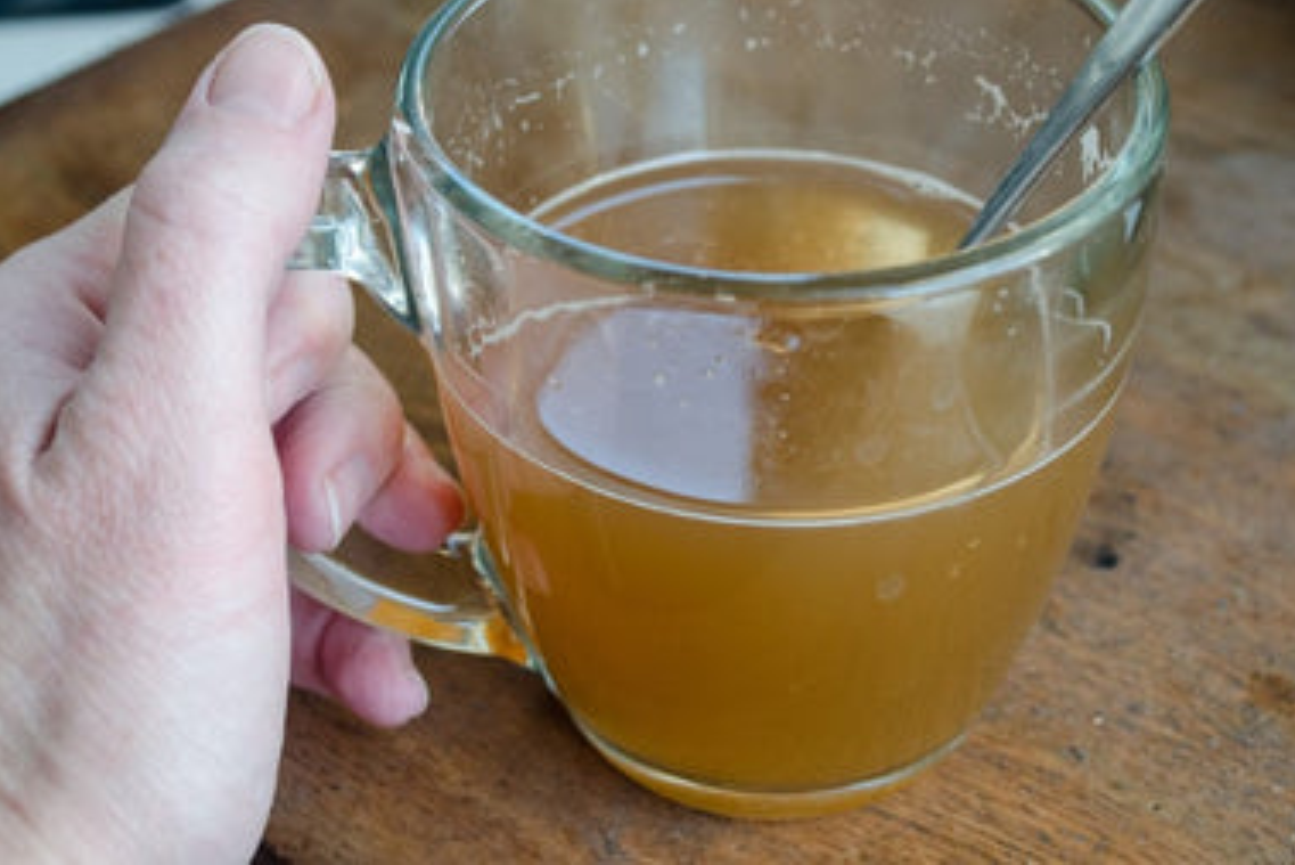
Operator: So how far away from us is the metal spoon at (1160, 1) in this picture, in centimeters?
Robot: 29.4 cm.
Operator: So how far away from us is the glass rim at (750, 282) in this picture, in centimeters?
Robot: 26.3 cm.
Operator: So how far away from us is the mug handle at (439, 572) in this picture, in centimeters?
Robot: 33.9 cm.
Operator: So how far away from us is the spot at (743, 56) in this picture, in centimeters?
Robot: 36.3 cm.
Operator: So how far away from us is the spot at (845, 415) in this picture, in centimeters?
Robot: 27.9 cm.
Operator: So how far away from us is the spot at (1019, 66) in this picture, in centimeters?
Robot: 33.1 cm.
